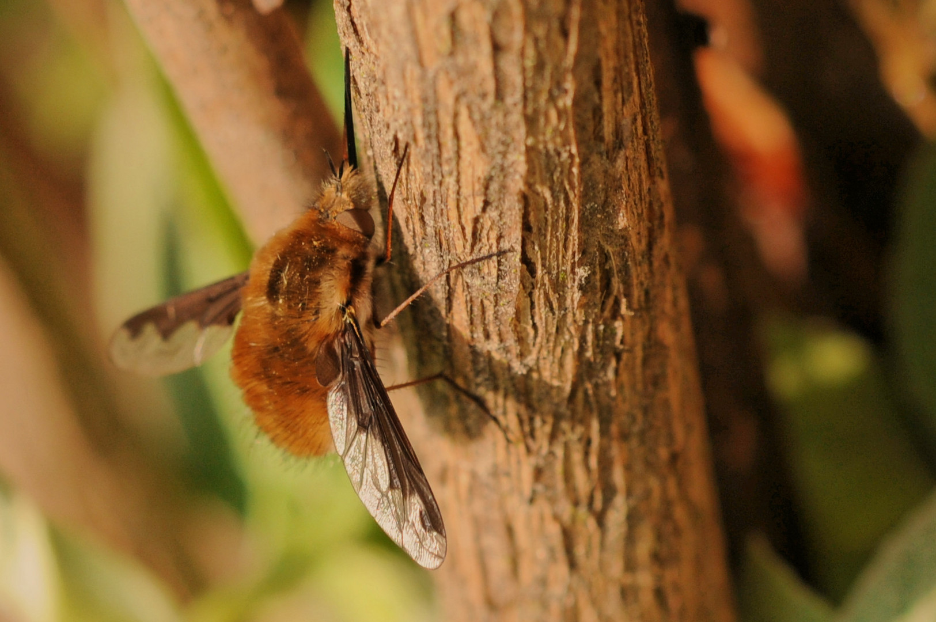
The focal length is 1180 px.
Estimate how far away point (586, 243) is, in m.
0.041
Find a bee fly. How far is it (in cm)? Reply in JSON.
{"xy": [309, 349], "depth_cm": 5.1}
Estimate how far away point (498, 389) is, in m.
0.046
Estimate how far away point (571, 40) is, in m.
0.037
